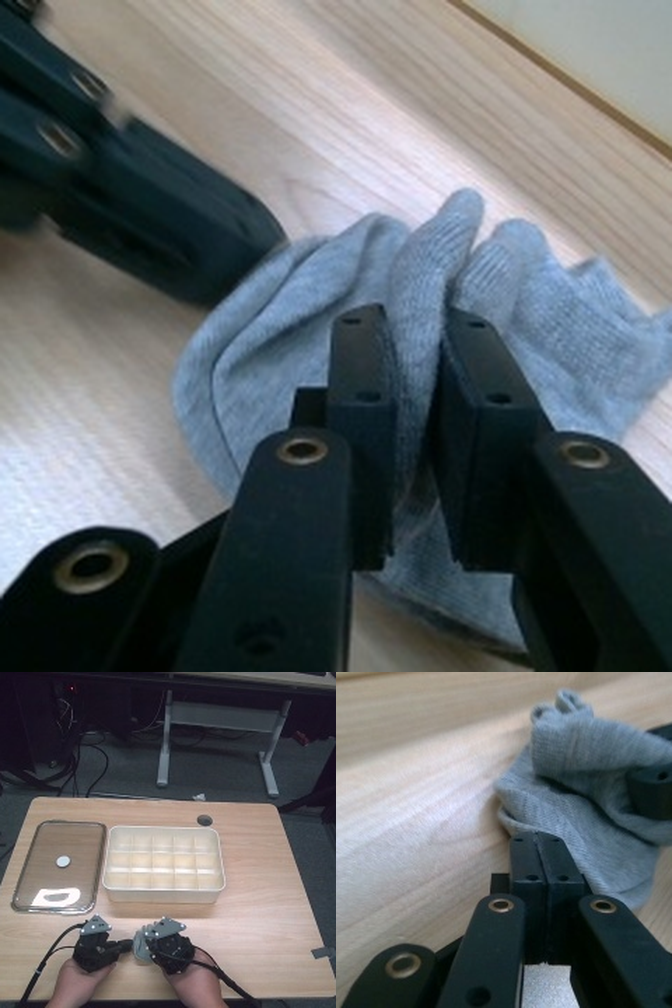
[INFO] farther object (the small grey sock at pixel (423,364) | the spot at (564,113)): spot at (564,113)
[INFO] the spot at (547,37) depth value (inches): 6.7
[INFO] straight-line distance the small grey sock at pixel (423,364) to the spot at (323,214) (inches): 3.0
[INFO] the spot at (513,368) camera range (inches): 3.2
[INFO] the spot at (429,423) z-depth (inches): 3.6
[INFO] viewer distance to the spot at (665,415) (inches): 5.5
